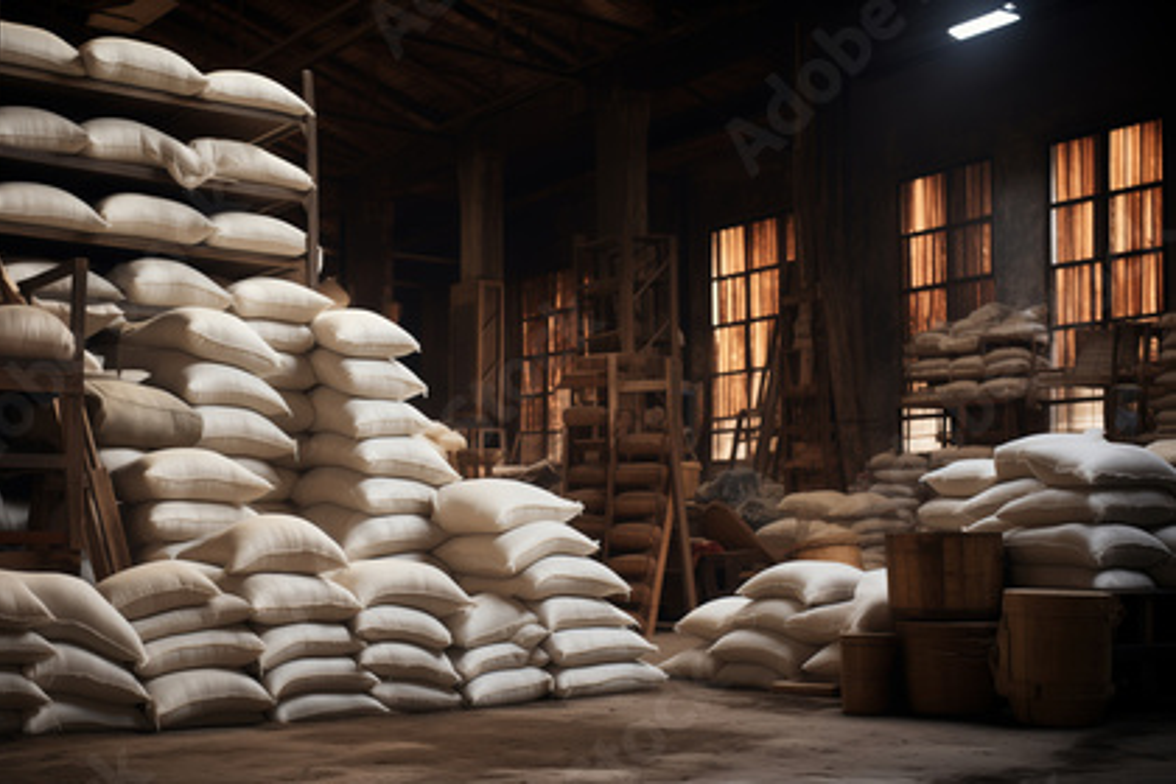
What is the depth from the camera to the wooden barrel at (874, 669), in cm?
548.0
